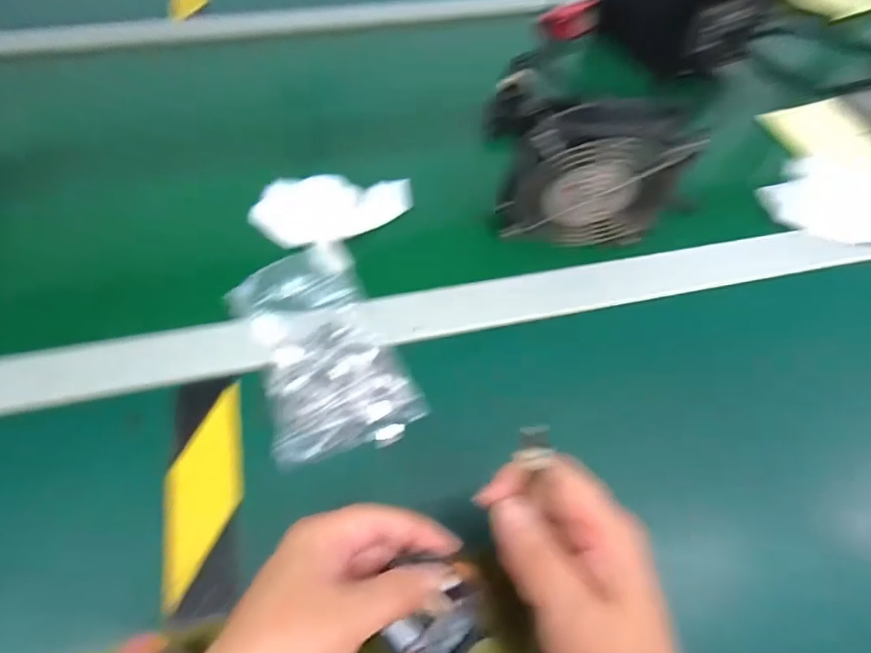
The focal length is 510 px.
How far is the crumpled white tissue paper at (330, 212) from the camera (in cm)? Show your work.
Opposite edges: (247, 217), (412, 200)
True size ≈ 14.8 cm
Size in pixels = √((412 − 247)² + (217 − 200)²) = 166 px
Depth = focal length × true size ÷ size in pixels = 510 × 14.8 ÷ 166 = 45.5 cm
